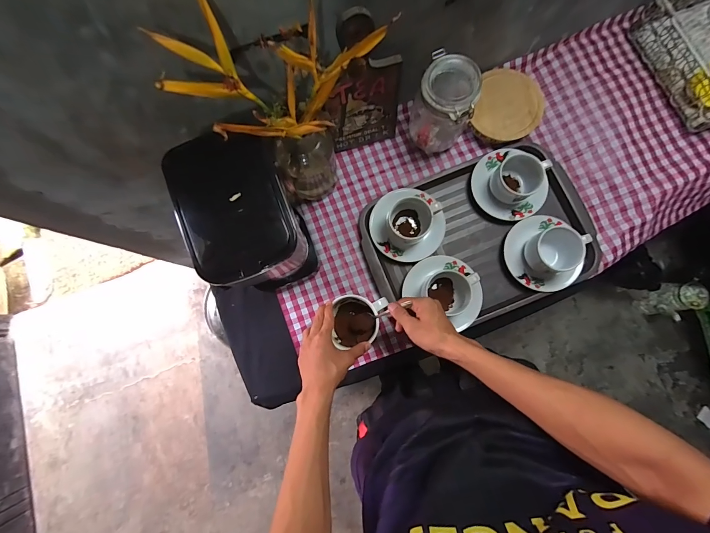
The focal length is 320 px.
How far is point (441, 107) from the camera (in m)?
0.541
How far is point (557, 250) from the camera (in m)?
0.558
